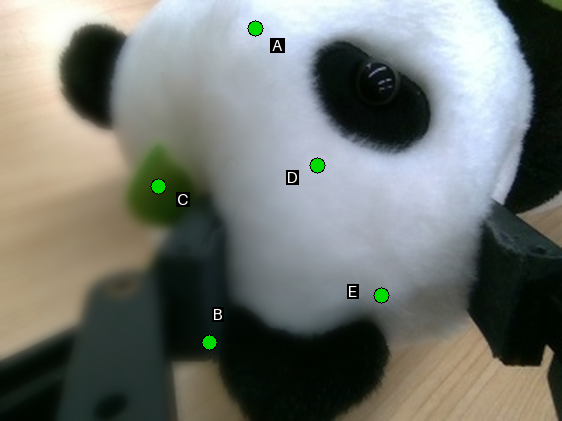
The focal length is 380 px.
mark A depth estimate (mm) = 83
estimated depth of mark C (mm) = 98
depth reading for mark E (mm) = 86
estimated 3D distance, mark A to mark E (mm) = 66
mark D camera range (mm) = 82
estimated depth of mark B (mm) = 77
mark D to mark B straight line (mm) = 43
